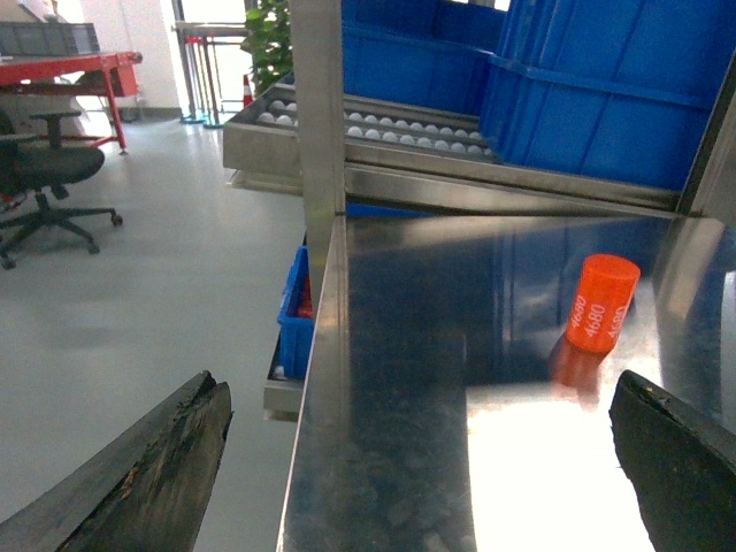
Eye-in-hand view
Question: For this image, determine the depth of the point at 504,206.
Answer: 76 centimeters

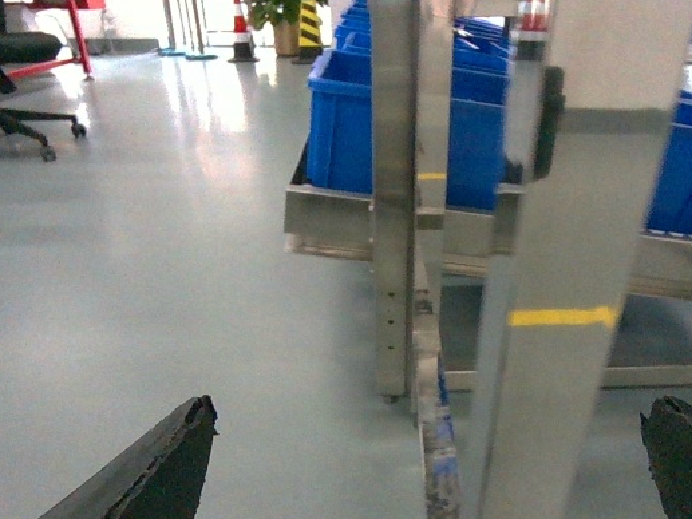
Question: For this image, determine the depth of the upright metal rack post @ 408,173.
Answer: 72 centimeters

